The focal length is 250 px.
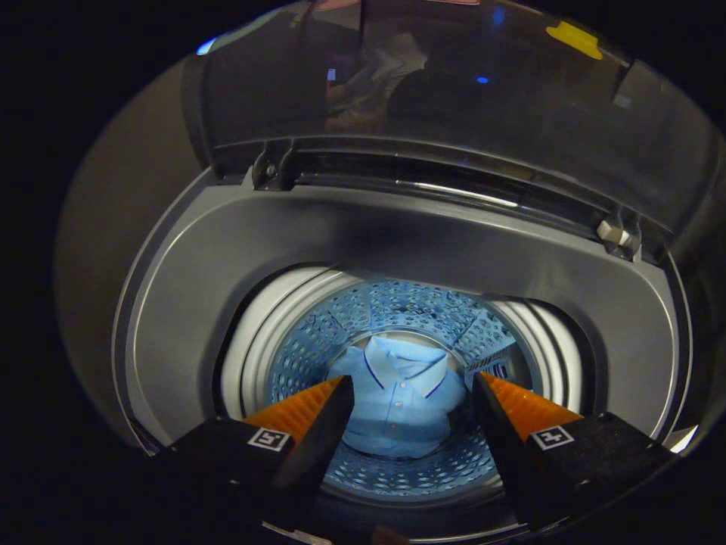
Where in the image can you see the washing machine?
(395, 250)

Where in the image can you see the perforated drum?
(409,306)

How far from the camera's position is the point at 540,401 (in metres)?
0.083

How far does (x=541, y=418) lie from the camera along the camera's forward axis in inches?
2.68

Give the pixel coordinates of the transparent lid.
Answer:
(454, 98)

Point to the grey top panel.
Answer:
(182,318)

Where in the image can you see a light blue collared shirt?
(399, 401)

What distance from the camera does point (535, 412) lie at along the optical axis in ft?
0.244

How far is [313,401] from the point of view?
11.3 cm
